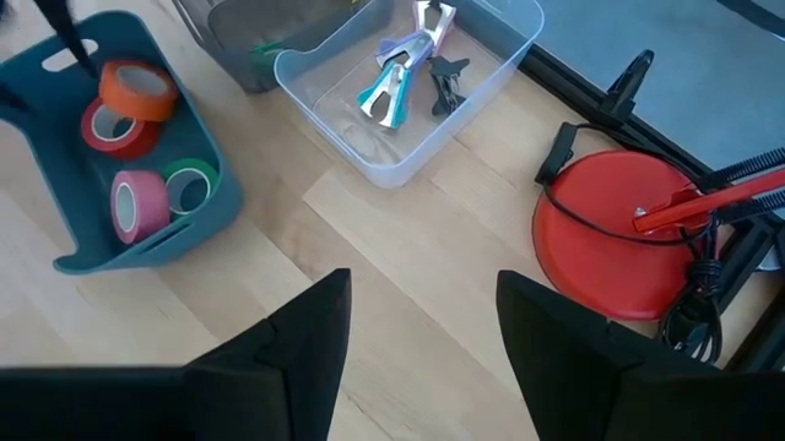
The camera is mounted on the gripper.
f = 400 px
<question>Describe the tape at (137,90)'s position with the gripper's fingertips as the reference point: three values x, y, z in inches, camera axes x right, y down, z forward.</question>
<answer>(-9.5, -5.4, 9.9)</answer>
